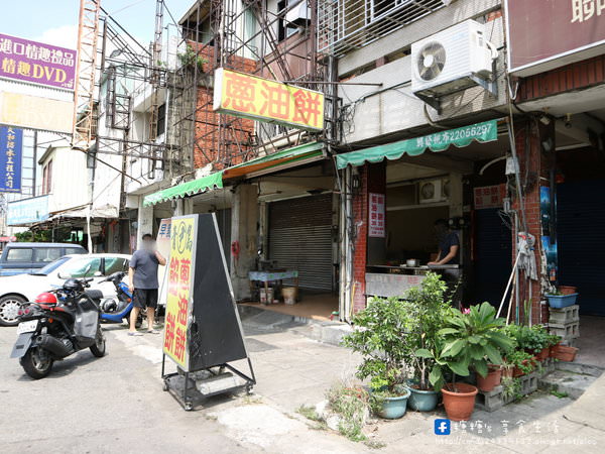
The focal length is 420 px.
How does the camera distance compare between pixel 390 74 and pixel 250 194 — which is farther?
pixel 250 194

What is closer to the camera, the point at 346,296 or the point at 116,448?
the point at 116,448

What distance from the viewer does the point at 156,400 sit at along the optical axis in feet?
15.8

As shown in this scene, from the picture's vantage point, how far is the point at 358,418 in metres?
3.94

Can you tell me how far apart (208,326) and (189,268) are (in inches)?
26.0

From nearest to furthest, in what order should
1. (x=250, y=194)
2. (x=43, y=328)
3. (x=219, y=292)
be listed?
(x=219, y=292), (x=43, y=328), (x=250, y=194)

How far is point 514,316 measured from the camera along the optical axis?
19.2 feet

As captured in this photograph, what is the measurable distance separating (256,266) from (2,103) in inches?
364

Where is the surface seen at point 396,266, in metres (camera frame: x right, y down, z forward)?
(1.72, 0.73, 7.74)

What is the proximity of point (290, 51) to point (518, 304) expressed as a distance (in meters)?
8.99

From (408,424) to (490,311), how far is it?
1.37 m

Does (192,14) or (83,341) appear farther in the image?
(192,14)

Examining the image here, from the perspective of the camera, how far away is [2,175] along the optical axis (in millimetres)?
24156

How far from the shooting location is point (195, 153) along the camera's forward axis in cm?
1491

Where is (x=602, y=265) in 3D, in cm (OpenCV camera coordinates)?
(548, 71, 776)

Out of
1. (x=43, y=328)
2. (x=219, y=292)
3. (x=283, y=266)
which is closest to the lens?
(x=219, y=292)

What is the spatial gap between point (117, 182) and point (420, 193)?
13987 millimetres

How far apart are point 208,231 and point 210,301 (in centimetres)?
77

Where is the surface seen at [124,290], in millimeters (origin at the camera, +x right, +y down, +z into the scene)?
(-3694, 1308, 8820)

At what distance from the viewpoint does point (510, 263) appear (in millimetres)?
9117

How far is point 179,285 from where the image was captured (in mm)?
4938

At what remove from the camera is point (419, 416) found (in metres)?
4.27

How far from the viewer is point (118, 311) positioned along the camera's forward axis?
877 cm
